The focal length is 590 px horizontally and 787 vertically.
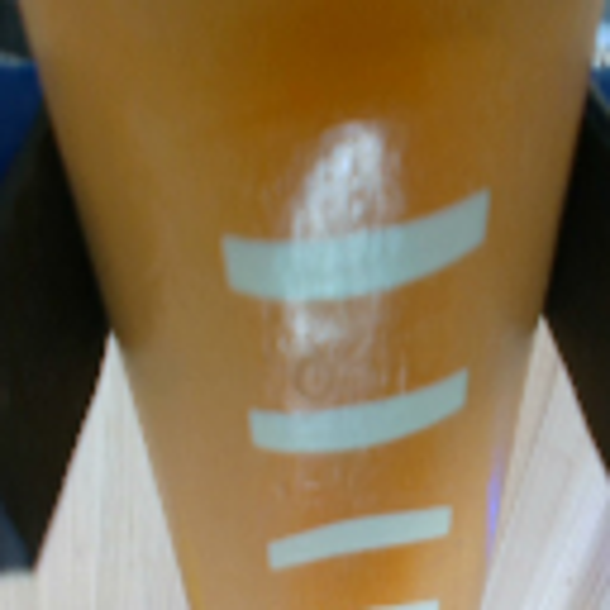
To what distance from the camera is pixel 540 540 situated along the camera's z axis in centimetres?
41.2

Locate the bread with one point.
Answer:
(312, 264)

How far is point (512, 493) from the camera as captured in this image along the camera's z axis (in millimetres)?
395

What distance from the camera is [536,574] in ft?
1.39

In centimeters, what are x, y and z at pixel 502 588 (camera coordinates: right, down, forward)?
(14.1, 15.3, 42.6)

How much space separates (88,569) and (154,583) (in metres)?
0.04

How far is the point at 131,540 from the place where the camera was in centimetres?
37.6

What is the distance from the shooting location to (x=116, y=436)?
1.134 ft

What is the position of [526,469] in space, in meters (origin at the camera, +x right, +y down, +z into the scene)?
(0.144, 0.081, 0.388)

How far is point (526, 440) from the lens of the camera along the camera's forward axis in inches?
14.93

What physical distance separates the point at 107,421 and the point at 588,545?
0.33 meters

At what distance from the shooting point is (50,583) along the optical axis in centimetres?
38.2

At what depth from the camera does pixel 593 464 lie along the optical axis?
39.2 centimetres

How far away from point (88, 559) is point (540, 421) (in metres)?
0.29
